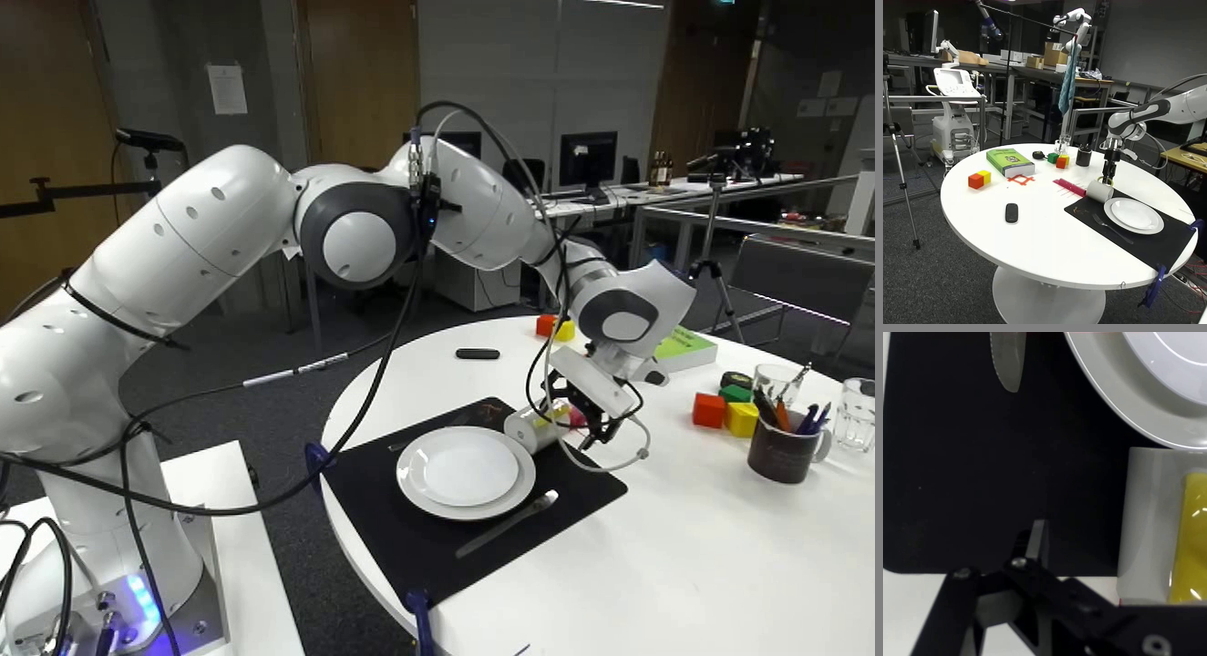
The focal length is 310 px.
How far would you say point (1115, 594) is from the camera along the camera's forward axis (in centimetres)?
24.2

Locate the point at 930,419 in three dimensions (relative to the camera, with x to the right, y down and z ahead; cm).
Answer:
(-6.3, -4.1, 17.7)

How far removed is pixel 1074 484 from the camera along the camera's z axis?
0.21 metres

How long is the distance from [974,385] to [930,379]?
2.3cm

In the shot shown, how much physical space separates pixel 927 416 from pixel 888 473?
0.123ft

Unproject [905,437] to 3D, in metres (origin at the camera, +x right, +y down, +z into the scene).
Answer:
(-0.076, -0.031, 0.175)

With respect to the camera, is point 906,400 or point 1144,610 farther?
point 906,400

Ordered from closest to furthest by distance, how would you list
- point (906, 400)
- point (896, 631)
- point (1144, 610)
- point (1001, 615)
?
point (1144, 610) < point (1001, 615) < point (906, 400) < point (896, 631)

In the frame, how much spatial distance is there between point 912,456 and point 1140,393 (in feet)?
0.46

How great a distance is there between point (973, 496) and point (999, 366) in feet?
0.26

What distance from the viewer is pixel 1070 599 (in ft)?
0.30

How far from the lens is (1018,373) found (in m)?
0.19

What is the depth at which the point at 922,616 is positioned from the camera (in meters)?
0.20

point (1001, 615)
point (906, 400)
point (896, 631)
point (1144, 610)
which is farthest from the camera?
point (896, 631)

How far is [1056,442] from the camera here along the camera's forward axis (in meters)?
0.20

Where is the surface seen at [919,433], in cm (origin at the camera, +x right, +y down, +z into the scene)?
(-6.9, -3.4, 17.7)

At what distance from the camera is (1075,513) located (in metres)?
0.22

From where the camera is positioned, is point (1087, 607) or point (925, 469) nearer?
point (1087, 607)

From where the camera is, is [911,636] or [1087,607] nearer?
[1087,607]

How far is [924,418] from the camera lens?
17.6 centimetres

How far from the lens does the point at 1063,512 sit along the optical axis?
0.699 ft

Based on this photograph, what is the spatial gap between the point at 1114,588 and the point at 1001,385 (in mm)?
170

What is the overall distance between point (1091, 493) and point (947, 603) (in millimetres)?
141
